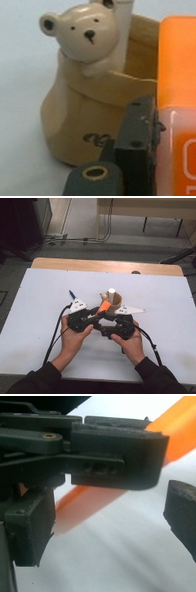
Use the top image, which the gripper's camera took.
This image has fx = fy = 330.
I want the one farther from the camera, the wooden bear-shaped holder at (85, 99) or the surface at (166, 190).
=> The wooden bear-shaped holder at (85, 99).
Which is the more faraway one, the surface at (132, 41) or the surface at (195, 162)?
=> The surface at (132, 41).
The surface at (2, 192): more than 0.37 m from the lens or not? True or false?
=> False.
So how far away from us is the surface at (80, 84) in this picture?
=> 0.166 m.
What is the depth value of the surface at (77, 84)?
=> 0.167 m.
